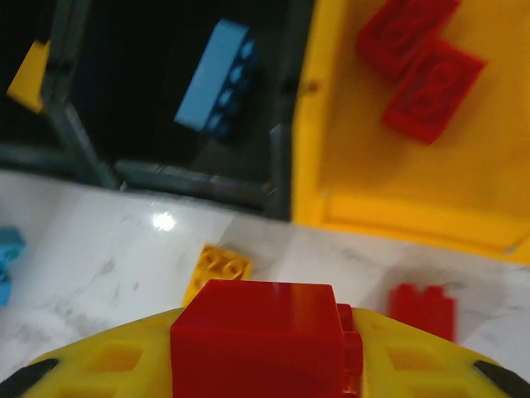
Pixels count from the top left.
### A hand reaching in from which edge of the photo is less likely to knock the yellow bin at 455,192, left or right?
Left

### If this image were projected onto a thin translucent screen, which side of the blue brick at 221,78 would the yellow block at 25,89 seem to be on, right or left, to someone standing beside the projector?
Left

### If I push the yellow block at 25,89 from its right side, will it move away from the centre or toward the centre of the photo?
Away from the centre

